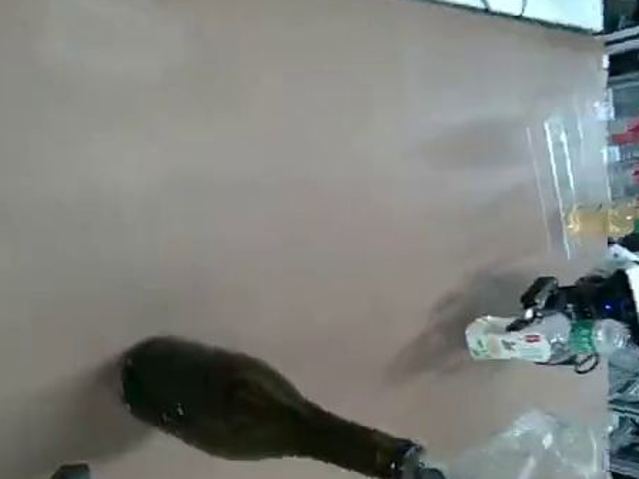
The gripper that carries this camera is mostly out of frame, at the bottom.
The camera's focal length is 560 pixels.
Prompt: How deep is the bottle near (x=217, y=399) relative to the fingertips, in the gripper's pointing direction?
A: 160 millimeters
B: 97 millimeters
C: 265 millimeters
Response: C

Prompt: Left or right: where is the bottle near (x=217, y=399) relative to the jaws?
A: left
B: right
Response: A

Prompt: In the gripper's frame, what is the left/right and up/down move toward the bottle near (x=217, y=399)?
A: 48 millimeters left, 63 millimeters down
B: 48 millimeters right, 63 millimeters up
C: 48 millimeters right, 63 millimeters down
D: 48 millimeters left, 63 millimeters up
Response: A

